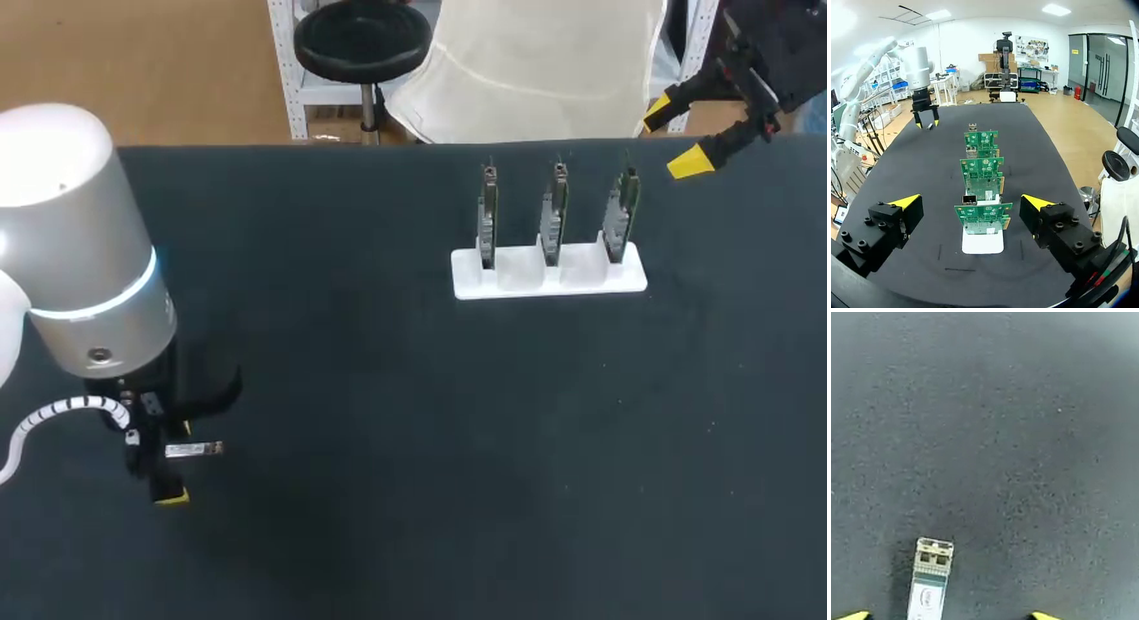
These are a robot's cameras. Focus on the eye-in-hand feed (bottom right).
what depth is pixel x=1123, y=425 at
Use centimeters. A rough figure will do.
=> It's about 12 cm away.
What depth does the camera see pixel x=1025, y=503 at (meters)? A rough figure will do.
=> 0.10 m or so.
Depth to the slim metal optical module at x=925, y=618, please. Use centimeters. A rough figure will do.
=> The camera is 8 cm from the slim metal optical module at x=925, y=618.
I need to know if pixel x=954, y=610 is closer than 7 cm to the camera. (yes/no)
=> no
